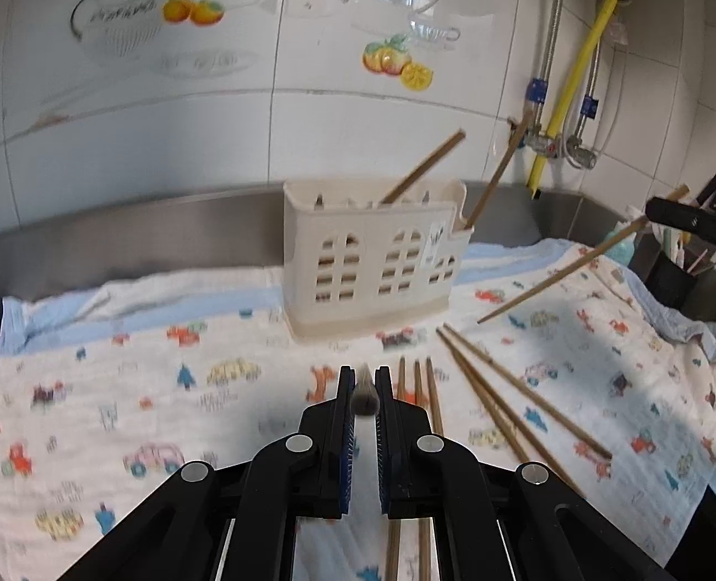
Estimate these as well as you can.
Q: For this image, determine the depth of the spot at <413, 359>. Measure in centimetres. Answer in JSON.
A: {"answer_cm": 32.9}
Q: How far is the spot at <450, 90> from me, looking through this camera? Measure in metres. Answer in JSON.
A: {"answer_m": 0.388}
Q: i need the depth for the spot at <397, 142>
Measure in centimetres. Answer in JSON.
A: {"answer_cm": 41.0}
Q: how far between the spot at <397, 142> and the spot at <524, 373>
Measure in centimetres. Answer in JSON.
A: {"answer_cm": 31.9}
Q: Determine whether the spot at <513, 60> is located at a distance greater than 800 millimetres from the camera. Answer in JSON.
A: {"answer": false}
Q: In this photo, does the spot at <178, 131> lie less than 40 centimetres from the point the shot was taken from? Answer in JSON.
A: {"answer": true}
